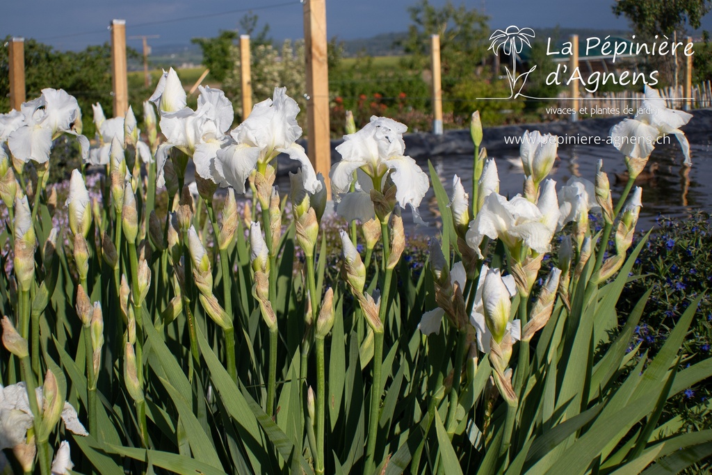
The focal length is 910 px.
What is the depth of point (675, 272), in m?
1.543
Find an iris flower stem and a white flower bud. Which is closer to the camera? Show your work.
Iris flower stem: pixel (139, 343), depth ~ 128.3 cm
White flower bud: pixel (496, 304), depth ~ 114.2 cm
Compare the depths: 114.2 < 128.3
Closer to the camera: white flower bud
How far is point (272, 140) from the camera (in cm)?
122.9
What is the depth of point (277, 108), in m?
1.237
